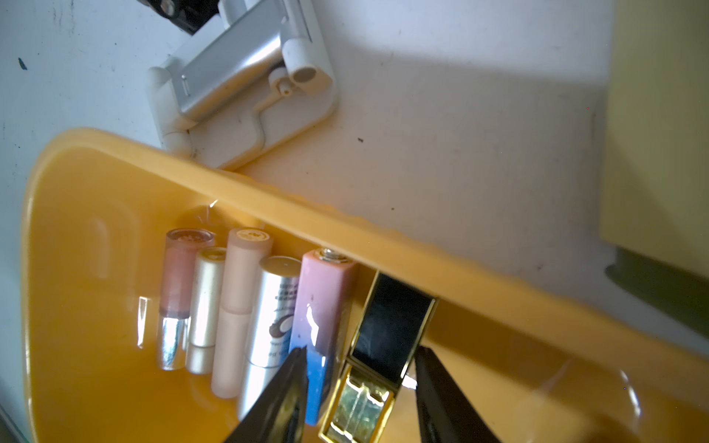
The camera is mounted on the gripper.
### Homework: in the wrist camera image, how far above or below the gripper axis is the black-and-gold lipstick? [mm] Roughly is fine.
9 mm up

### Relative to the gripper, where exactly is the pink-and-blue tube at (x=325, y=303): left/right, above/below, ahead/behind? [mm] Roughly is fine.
13 mm to the left, 14 mm up, 14 mm forward

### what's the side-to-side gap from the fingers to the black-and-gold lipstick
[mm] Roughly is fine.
11 mm to the right

